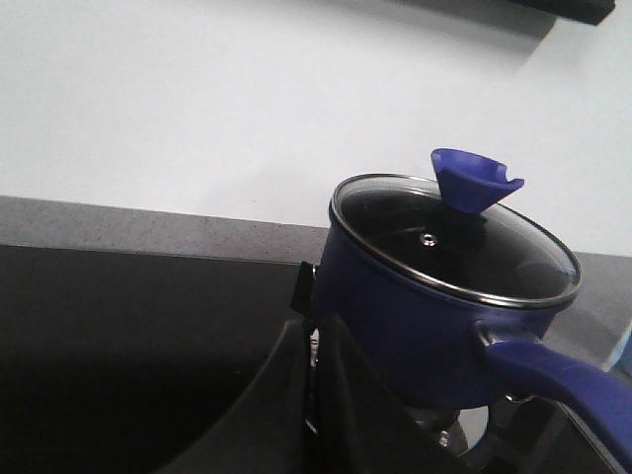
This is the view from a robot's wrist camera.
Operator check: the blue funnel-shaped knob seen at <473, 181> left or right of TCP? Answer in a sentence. The lateral correction needed for the blue funnel-shaped knob seen at <473, 181> is to the right.
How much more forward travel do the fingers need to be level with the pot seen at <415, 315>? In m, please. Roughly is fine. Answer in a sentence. The along-axis distance from the fingertips to the pot seen at <415, 315> works out to 0.14 metres.
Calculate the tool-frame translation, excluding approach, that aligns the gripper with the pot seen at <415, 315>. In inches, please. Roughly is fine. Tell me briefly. Shift 2 inches right and 3 inches down.
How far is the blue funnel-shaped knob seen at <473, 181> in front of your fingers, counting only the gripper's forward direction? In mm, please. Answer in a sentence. Depth-wise, along the approach, the blue funnel-shaped knob seen at <473, 181> lies in front of the fingers by 177 millimetres.
